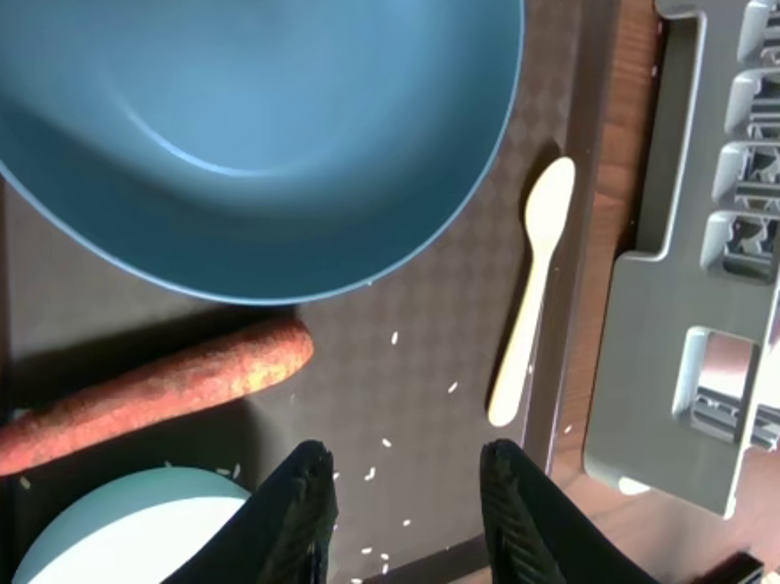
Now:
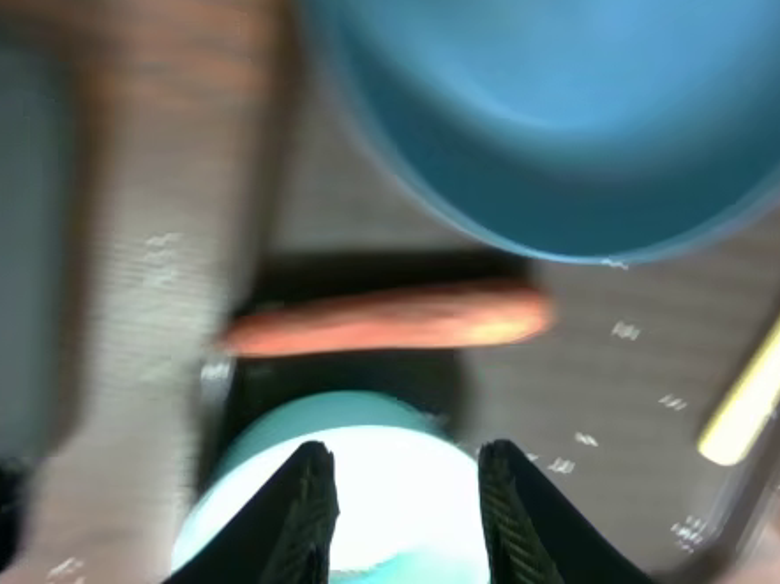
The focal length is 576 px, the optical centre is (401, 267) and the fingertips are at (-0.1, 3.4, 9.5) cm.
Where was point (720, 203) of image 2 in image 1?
[443, 214]
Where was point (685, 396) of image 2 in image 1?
[460, 378]
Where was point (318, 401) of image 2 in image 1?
[100, 496]
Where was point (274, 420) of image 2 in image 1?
[51, 533]
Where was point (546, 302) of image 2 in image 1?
[307, 335]
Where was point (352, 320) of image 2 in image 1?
[113, 405]
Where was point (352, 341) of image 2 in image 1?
[119, 426]
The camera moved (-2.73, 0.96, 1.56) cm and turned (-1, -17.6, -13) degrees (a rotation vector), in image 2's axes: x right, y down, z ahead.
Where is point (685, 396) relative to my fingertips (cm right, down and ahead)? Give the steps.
In image 1: (460, 378)
Lens distortion: small
Without the rotation = (460, 378) rotated by (1, 17.6, 13) degrees = (620, 408)
Disparity in x = 620 - 685 = -65 px
Pixels from centre = 620 - 401 = 219 px
Depth = (focal length * move right - pixels from centre * move ahead) / disparity = (576 * (-2.73) - 219 * 1.56) / (-65) = (-1572.48 - 341.64) / (-65) = -1914.12 / (-65) = 29.4 cm
Right of the camera = (x - centre x) * depth / focal length = (685 - 401) * 29.4 / 576 = 14.5 cm
Down from the camera = (y - centre y) * depth / focal length = (396 - 267) * 29.4 / 576 = 6.6 cm
Offset = (right, down, depth) - fingertips = (14.5, 6.6, 29.4) - (-0.1, 3.4, 9.5) = (14.6, 3.2, 19.9) cm
Would the fingertips close on that exact spot? no
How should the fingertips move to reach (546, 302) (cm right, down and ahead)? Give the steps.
In image 1: (307, 335)
Lens distortion: small
Without the rotation = (307, 335) rotated by (1, 17.6, 13) degrees = (472, 322)
Disparity in x = 472 - 546 = -74 px
Pixels from centre = 472 - 401 = 71 px
Depth = (focal length * move right - pixels from centre * move ahead) / disparity = (576 * (-2.73) - 71 * 1.56) / (-74) = (-1572.48 - 110.76) / (-74) = -1683.24 / (-74) = 22.7 cm
Right of the camera = (x - centre x) * depth / focal length = (546 - 401) * 22.7 / 576 = 5.7 cm
Down from the camera = (y - centre y) * depth / focal length = (302 - 267) * 22.7 / 576 = 1.4 cm
Offset = (right, down, depth) - fingertips = (5.7, 1.4, 22.7) - (-0.1, 3.4, 9.5) = (5.8, -2.0, 13.2) cm
Would the fingertips close on that exact spot? no
